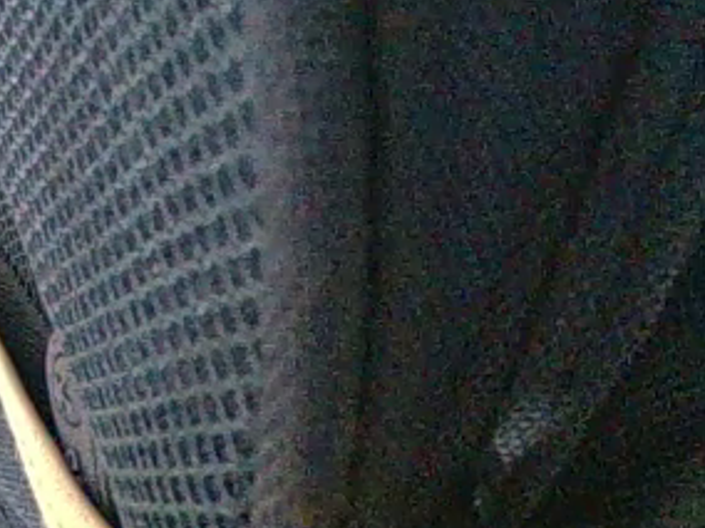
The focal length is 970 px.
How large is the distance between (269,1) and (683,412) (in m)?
0.050

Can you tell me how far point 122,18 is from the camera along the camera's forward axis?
0.061 metres

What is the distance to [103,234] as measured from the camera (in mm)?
67

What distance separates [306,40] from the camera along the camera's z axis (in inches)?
2.13

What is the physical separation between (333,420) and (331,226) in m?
0.012

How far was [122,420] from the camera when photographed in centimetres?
6.8

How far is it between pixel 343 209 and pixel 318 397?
0.011 m

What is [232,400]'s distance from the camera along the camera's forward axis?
60 millimetres

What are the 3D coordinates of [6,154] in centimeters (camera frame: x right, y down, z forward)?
(-2.8, -0.9, 7.6)

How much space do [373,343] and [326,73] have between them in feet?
0.055

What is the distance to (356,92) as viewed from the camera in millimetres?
56

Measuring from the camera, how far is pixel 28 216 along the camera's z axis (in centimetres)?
7.5

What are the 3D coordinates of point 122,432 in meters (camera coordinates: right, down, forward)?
(-0.017, 0.012, 0.069)

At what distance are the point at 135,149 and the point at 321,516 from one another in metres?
0.027

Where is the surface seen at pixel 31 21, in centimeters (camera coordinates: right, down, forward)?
(-2.3, -1.8, 6.9)

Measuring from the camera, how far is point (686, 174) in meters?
0.076

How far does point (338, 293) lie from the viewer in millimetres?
57
